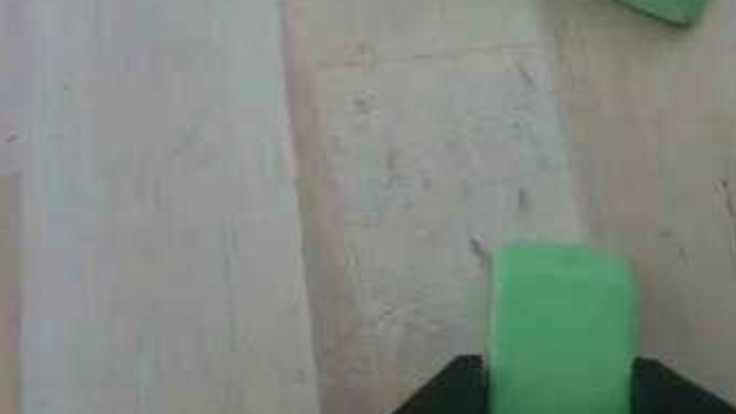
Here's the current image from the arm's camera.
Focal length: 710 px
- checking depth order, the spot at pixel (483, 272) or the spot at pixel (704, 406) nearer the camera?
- The spot at pixel (704, 406)
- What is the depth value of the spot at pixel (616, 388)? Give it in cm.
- Approx. 9 cm
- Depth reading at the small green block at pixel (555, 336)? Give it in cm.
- Approx. 10 cm
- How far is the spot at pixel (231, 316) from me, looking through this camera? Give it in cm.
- Approx. 12 cm
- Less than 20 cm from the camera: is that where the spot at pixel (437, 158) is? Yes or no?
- Yes
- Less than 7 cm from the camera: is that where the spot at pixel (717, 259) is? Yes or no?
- No
